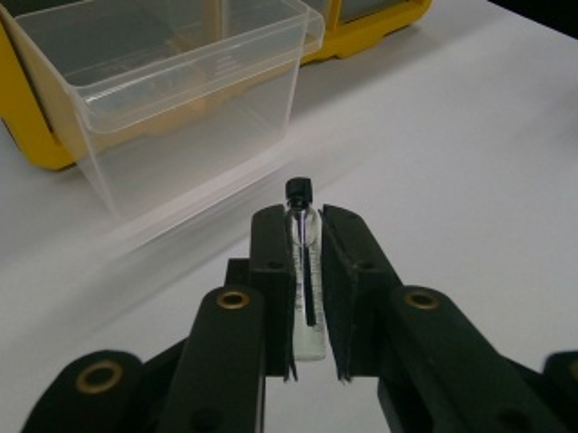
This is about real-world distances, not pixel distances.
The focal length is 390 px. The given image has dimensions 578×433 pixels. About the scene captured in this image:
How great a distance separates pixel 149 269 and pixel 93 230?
0.04 meters

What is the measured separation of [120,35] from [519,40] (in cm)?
40.7

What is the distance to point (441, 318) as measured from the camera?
0.222 feet

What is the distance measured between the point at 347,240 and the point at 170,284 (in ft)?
0.45

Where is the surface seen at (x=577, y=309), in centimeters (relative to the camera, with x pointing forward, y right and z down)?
(22.6, 15.8, 5.1)

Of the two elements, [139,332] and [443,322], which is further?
[139,332]

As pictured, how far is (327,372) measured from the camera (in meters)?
0.18

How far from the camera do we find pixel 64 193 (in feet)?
0.73

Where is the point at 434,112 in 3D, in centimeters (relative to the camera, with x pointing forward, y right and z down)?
(32.6, 11.7, -8.4)

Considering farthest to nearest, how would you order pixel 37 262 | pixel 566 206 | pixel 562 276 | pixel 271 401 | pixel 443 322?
pixel 566 206, pixel 562 276, pixel 37 262, pixel 271 401, pixel 443 322

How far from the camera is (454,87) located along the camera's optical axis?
0.35 m

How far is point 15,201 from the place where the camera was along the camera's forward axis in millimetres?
216

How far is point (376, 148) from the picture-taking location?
0.29 meters

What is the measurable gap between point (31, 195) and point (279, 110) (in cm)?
15.5

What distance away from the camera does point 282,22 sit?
17.2 centimetres

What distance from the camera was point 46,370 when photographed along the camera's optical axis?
0.538 feet

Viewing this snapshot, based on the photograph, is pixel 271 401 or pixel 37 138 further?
pixel 37 138

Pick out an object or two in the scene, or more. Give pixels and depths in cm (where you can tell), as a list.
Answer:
- drawer [177,100]: 14.8 cm
- small clear glass vial [304,262]
